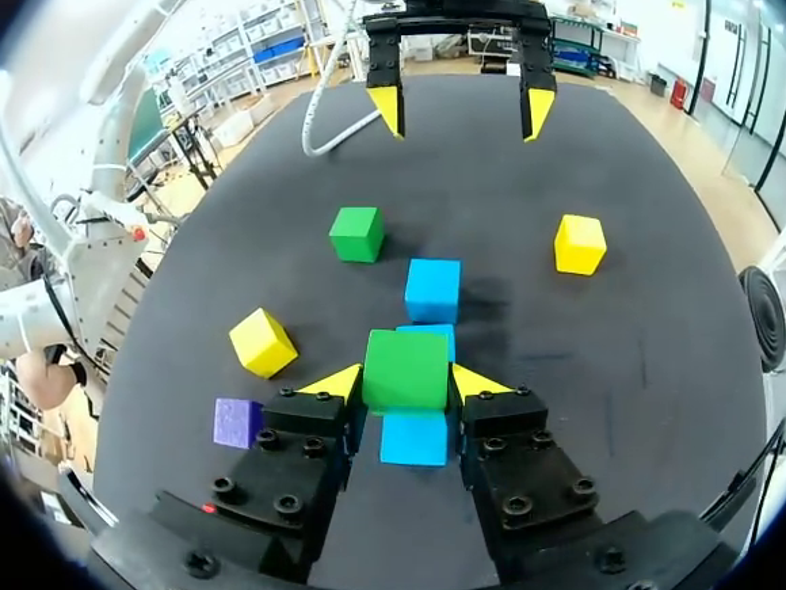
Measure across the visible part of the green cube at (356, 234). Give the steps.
Actual span ≈ 4.0 cm
Opposite edges: (356, 208), (356, 261)
Span in pixels = 261 − 208 = 53 px
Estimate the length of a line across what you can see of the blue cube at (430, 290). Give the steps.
Actual span ≈ 3.0 cm
Opposite edges: (405, 289), (458, 293)
Span in pixels = √((458 − 405)² + (293 − 289)²) = 53 px
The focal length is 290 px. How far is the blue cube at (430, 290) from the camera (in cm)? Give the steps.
Depth = focal length × actual span ÷ span in pixels = 290 × 3.0 ÷ 53 = 16.4 cm
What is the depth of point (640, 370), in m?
0.136
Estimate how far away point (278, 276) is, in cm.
21.9
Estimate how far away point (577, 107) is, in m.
0.356
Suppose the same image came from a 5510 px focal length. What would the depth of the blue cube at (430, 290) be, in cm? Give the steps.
Depth = focal length × actual span ÷ span in pixels = 5510 × 3.0 ÷ 53 = 311.9 cm
